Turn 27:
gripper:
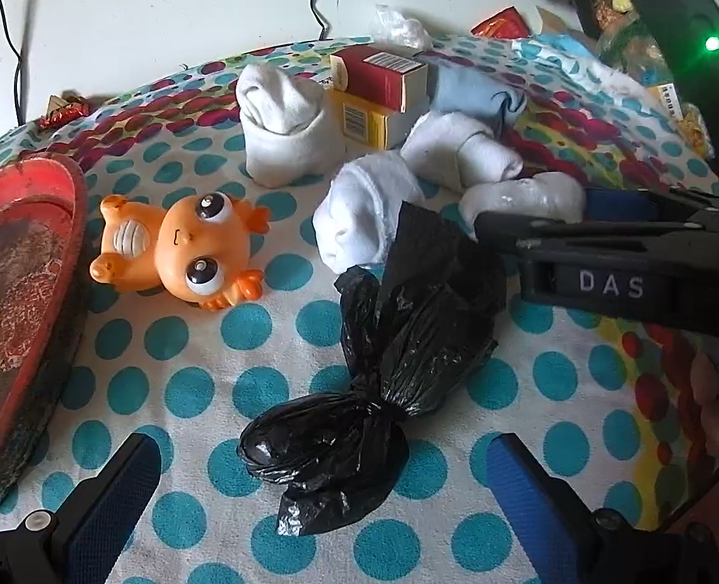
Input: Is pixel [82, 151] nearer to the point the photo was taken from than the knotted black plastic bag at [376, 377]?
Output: no
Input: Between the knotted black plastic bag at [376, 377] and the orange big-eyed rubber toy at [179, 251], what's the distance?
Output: 9.7 centimeters
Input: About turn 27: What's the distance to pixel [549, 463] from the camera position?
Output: 13.7 centimeters
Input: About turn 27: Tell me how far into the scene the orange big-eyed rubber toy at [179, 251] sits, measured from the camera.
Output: 15.2 centimeters
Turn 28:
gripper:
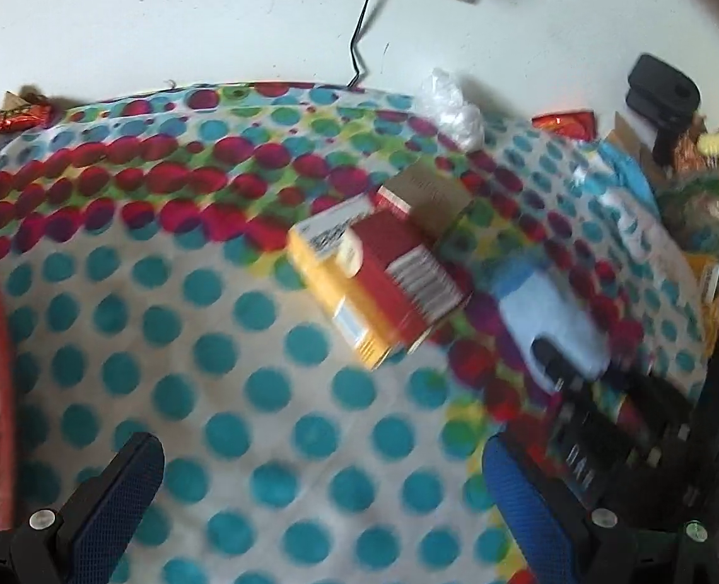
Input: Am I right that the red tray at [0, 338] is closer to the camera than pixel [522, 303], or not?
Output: yes
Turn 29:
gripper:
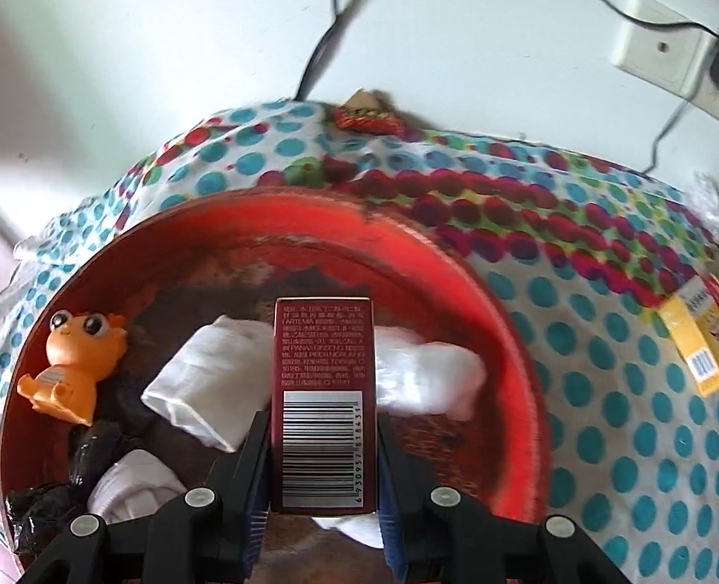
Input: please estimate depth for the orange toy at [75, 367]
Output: 18.0 centimeters
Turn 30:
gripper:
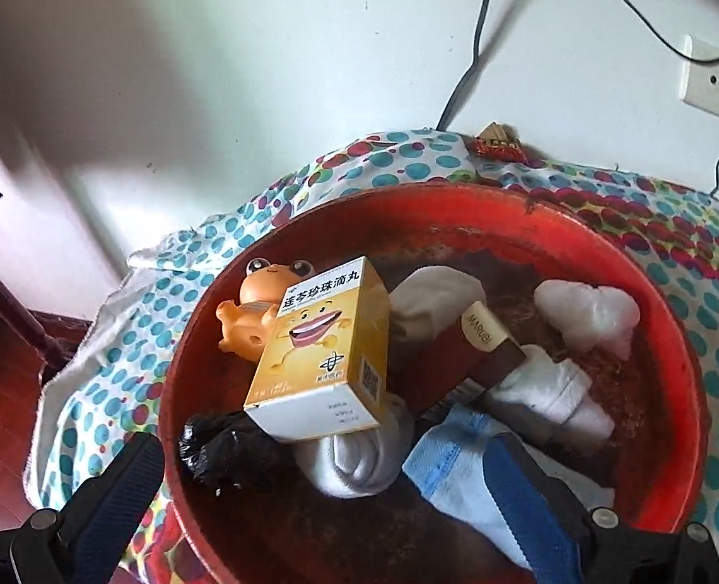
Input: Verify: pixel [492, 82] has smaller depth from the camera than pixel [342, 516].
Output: no
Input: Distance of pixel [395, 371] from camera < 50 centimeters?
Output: yes
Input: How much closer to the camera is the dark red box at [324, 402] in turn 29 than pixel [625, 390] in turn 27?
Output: 5.7 centimeters
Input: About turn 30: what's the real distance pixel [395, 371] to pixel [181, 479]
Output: 12.1 centimeters
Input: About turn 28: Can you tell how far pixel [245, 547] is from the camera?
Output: 15.2 centimeters
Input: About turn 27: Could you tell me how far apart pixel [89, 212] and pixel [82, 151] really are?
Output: 11.0 centimeters
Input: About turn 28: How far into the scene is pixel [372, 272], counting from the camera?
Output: 17.9 centimeters
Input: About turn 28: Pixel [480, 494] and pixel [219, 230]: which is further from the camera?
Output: pixel [219, 230]
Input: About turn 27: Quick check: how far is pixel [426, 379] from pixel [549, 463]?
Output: 7.2 centimeters
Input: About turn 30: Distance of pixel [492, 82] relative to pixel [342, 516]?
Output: 42.0 centimeters
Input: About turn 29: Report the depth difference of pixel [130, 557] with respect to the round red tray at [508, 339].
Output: -14.3 centimeters
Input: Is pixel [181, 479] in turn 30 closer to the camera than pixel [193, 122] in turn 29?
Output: yes
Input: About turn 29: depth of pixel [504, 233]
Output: 28.4 centimeters
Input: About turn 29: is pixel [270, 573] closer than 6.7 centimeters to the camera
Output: no
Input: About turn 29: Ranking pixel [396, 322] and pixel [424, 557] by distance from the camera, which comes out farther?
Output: pixel [396, 322]
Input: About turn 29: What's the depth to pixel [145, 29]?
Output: 27.0 centimeters
